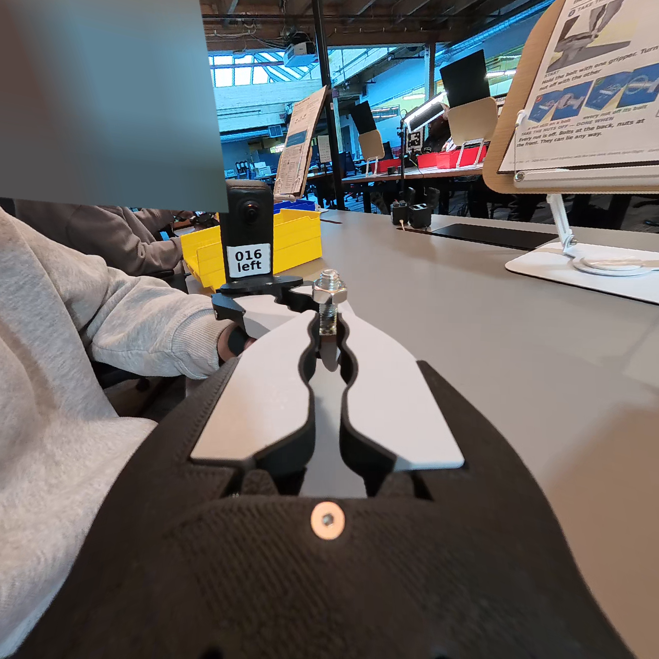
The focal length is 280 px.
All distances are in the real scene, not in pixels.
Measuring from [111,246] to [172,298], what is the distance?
0.689 meters

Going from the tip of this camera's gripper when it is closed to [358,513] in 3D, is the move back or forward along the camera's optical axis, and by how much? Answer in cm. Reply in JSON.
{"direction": "back", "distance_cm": 9.4}

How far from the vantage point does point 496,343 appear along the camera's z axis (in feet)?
1.011

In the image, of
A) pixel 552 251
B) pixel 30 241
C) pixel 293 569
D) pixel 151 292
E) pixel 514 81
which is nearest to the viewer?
pixel 293 569

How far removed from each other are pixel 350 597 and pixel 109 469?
0.815ft

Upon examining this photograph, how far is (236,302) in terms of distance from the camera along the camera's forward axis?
0.638ft

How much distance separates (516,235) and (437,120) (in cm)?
276.7

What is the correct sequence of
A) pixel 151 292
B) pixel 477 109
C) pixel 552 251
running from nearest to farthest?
pixel 151 292 → pixel 552 251 → pixel 477 109

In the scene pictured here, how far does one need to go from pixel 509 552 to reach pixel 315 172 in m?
4.893

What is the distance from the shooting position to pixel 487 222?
0.713 meters

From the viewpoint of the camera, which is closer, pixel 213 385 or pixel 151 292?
pixel 213 385

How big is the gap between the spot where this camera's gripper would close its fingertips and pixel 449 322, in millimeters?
261

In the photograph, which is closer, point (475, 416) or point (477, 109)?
point (475, 416)

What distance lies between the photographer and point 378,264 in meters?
0.576

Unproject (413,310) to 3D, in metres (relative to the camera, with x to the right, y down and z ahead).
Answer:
(0.120, -0.027, 0.398)

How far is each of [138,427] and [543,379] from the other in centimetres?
38.9

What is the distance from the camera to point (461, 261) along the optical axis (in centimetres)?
51.9

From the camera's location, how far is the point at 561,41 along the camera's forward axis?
344 millimetres

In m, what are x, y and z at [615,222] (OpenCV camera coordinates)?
(1.685, -0.631, 1.631)

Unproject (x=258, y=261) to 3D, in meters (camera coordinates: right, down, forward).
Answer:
(-0.067, -0.064, 0.262)

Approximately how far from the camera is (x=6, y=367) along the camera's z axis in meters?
0.204

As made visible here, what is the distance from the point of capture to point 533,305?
14.02 inches

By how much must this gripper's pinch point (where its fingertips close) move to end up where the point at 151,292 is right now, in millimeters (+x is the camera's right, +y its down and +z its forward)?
(-225, -40, 205)

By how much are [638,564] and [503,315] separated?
256mm

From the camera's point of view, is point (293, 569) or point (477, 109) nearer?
point (293, 569)

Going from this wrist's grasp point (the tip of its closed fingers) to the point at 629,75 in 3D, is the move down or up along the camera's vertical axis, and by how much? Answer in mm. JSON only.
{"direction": "up", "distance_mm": 261}

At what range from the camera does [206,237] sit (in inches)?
27.27
